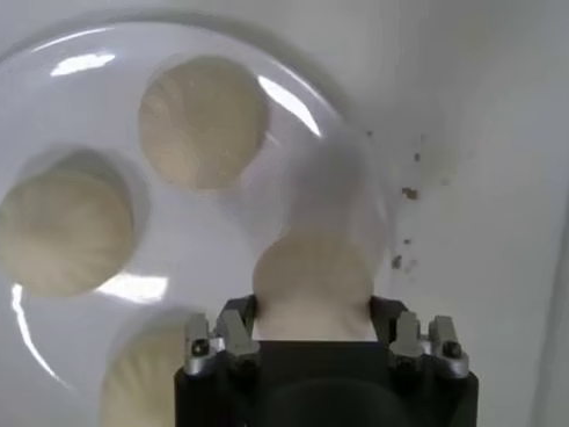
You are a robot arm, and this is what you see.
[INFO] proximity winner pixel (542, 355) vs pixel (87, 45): pixel (87, 45)
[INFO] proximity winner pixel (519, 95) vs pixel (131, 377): pixel (131, 377)
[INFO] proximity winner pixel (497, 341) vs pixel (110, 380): pixel (110, 380)
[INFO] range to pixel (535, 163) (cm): 35
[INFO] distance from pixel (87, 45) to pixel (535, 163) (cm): 40
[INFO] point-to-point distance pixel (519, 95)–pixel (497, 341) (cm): 23
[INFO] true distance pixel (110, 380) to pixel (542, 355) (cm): 39
